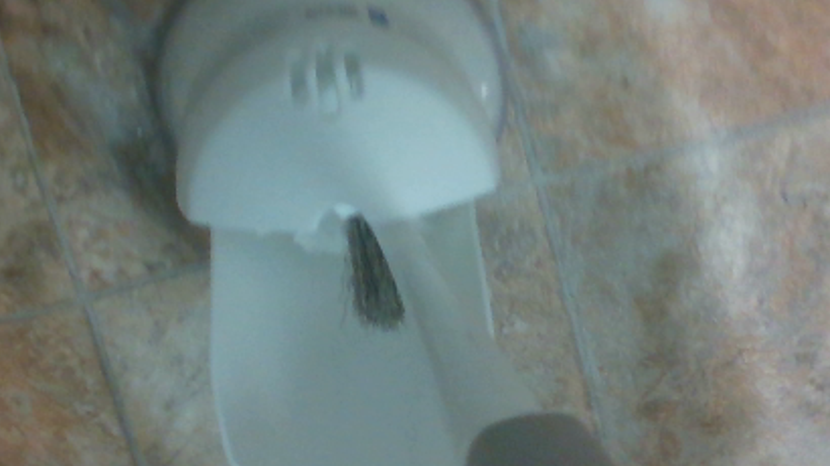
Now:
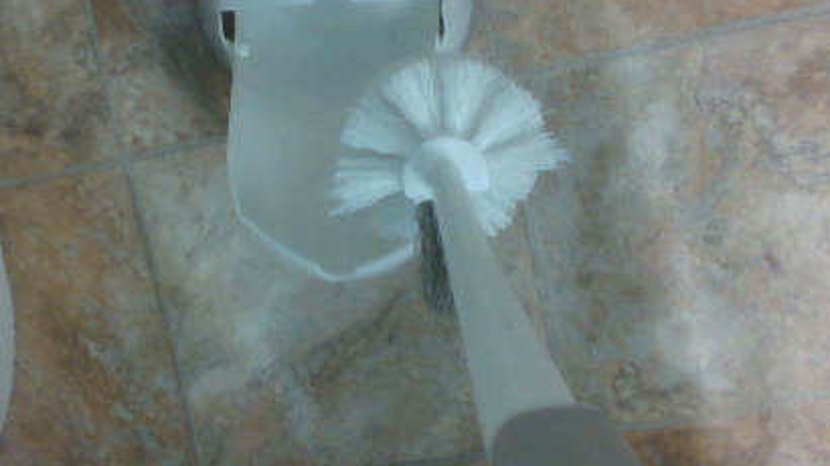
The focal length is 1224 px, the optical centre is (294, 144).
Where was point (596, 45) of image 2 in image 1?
[652, 135]
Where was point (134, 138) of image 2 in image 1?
[92, 273]
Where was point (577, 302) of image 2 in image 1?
[642, 435]
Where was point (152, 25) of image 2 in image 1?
[106, 141]
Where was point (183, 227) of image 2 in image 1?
[160, 377]
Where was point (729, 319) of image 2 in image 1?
[824, 442]
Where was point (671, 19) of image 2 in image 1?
[744, 98]
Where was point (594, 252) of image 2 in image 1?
[659, 376]
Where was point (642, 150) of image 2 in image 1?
[714, 256]
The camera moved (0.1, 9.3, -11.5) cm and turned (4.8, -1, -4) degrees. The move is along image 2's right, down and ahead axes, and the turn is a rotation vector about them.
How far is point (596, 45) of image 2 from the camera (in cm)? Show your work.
In image 1: (652, 135)
Lens distortion: small
Corrected for the turn = (652, 135) rotated by (-4.8, 1, 4) degrees = (673, 264)
Parallax in y = 264 - 45 = 219 px
Pixels from centre = 264 - 144 = 120 px
Depth = (focal length · move down - pixels from centre · move ahead) / parallax = (1224 · 9.3 - 120 · (-11.5)) / 219 = (11383.2 - (-1380)) / 219 = 12763.2 / 219 = 58.3 cm
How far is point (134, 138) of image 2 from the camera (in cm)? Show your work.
In image 1: (92, 273)
Lens distortion: small
Corrected for the turn = (92, 273) rotated by (-4.8, 1, 4) degrees = (99, 363)
Parallax in y = 363 - 138 = 225 px
Pixels from centre = 363 - 144 = 219 px
Depth = (focal length · move down - pixels from centre · move ahead) / parallax = (1224 · 9.3 - 219 · (-11.5)) / 225 = (11383.2 - (-2518.5)) / 225 = 13901.7 / 225 = 61.8 cm
